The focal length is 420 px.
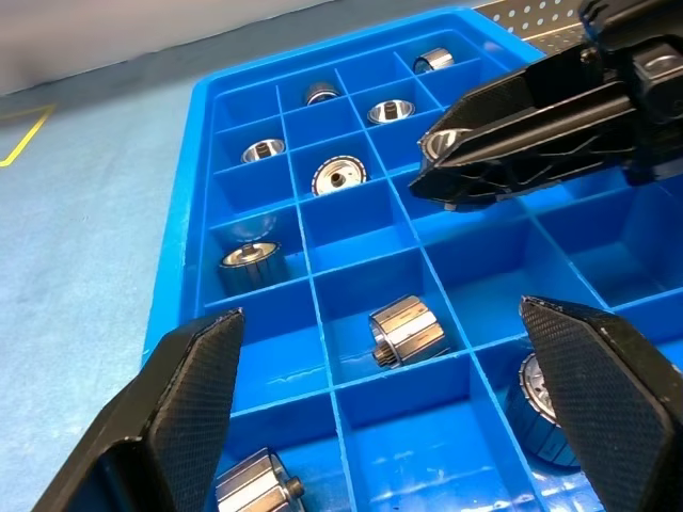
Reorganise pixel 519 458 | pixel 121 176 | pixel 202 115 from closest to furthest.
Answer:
pixel 519 458 → pixel 202 115 → pixel 121 176

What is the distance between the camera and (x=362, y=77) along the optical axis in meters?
0.334

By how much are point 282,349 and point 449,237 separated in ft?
0.313

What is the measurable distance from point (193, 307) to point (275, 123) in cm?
16.9

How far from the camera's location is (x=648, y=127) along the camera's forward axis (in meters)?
0.131

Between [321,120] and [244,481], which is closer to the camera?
[244,481]

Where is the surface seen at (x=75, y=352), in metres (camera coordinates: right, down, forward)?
(-0.153, 0.053, 0.241)

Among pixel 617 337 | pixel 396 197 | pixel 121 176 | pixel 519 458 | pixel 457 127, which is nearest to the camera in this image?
pixel 617 337

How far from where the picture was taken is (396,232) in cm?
24.3

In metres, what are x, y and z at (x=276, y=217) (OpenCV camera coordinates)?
(-0.035, -0.024, 0.230)

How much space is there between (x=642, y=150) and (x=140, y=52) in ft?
2.201

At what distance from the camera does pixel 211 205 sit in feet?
0.793

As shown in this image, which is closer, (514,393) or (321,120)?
(514,393)

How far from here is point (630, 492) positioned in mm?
67

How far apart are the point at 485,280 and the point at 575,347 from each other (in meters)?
0.129

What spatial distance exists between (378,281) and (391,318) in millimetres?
32

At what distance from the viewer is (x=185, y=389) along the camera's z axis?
70 millimetres

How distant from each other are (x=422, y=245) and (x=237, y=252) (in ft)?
0.324

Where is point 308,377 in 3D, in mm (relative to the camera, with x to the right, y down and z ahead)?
(-15, 54, 193)

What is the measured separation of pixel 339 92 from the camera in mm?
328

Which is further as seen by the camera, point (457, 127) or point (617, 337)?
point (457, 127)

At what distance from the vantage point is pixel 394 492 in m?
0.154

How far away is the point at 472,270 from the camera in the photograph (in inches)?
8.01
